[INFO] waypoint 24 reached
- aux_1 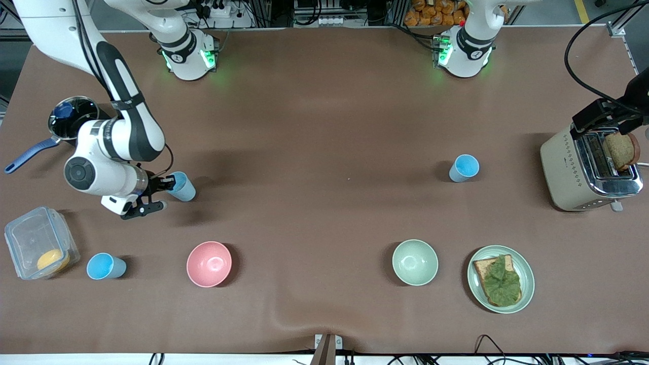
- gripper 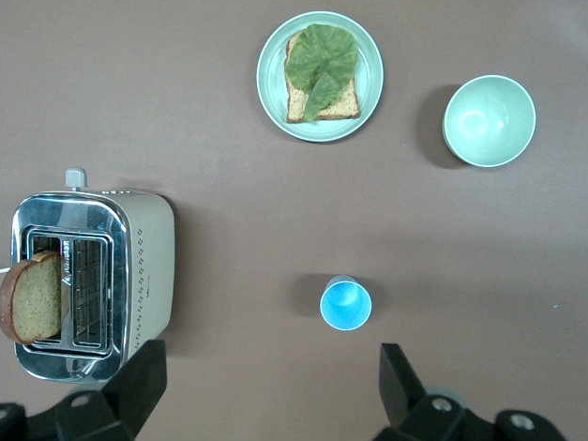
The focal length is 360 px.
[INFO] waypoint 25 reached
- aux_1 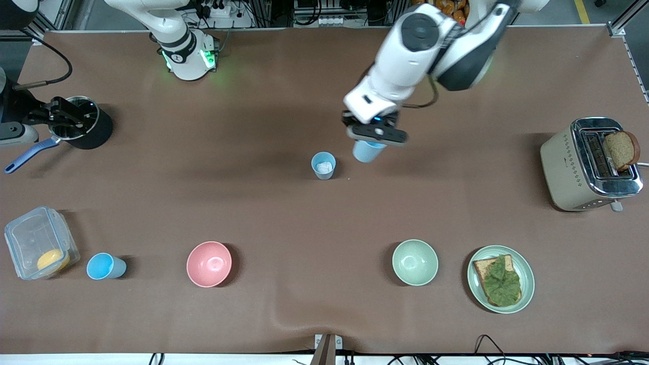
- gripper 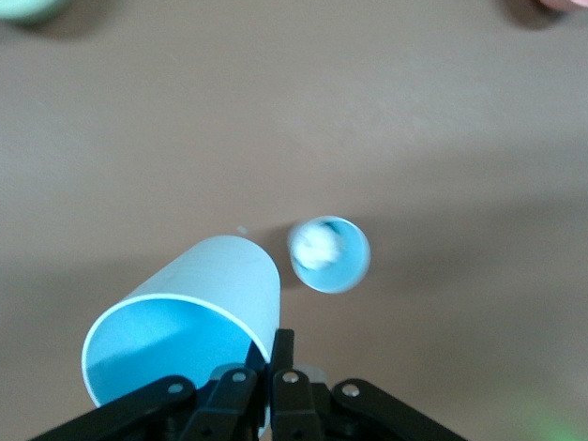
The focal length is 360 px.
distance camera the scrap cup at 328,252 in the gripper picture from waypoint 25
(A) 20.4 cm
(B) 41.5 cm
B
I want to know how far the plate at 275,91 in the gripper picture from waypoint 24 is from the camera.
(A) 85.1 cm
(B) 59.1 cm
B
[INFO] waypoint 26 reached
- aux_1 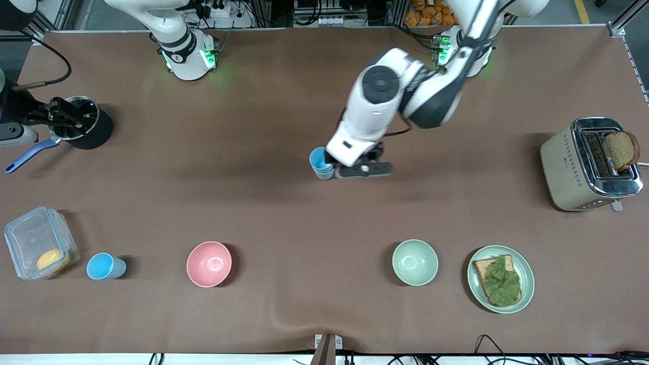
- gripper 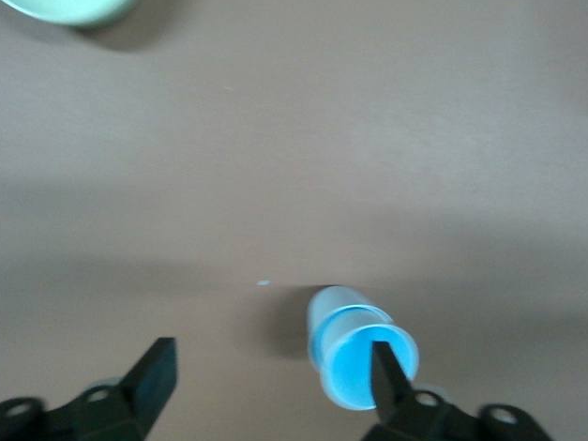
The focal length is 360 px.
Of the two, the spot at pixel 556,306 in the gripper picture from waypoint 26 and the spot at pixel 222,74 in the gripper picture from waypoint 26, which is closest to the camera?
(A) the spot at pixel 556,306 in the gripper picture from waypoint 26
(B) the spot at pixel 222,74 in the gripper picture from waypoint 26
B
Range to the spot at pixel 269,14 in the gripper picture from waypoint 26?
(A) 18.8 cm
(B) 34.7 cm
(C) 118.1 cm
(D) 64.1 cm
B
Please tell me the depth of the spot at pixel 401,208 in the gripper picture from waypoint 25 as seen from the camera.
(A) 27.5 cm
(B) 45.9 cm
B
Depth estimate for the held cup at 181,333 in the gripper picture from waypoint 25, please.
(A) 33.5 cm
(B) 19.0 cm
B
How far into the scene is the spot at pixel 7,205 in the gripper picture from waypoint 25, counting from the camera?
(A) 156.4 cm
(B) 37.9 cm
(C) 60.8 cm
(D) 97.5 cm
B
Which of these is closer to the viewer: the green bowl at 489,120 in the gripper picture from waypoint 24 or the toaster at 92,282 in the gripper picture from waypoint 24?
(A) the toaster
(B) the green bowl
A
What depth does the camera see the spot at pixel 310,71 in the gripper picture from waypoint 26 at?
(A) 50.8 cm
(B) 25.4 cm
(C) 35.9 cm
C
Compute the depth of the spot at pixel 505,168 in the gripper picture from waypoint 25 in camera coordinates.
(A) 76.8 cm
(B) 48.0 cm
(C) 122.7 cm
B
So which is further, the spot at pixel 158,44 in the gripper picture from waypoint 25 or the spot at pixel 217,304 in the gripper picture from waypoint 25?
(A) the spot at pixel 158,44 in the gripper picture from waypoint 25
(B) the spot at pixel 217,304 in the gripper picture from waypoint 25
A
